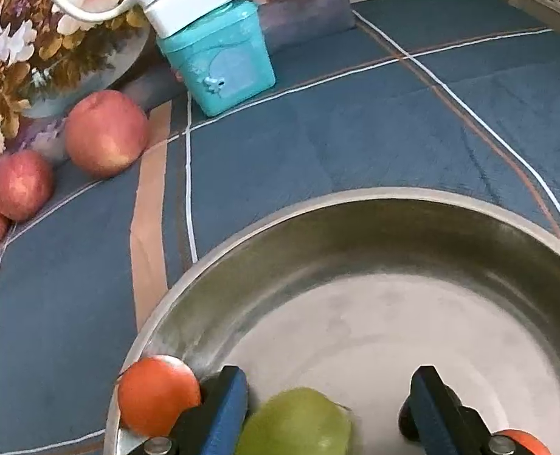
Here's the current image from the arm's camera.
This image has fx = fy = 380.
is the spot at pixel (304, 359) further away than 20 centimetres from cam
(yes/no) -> No
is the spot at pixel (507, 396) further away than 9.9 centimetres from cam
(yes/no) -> Yes
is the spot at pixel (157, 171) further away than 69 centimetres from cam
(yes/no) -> No
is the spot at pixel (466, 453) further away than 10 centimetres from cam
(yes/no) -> No
